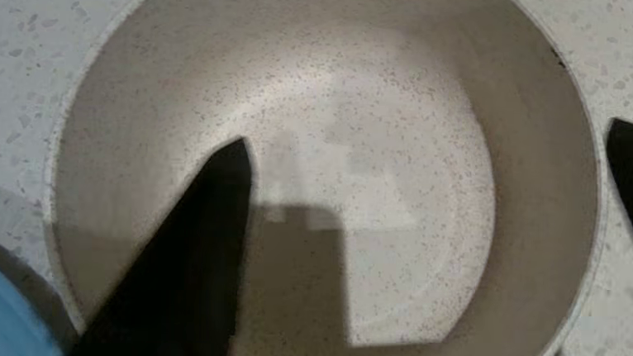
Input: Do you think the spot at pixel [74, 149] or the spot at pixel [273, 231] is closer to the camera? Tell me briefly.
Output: The spot at pixel [74, 149] is nearer.
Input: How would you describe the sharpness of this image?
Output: Somewhat soft and blurry
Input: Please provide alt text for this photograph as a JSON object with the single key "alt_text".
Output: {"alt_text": "Close view from above into an empty, cream-coloured speckled bowl, with a dark gripper finger and its shadow in view."}
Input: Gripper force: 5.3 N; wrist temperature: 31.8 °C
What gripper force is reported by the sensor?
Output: 5.3 N
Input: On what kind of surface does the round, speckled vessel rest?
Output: A pale, speckled countertop
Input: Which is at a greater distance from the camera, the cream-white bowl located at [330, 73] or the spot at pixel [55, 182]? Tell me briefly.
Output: The cream-white bowl located at [330, 73], by depth.
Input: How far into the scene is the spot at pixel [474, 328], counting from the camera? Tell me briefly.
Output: It's 140 millimeters away.
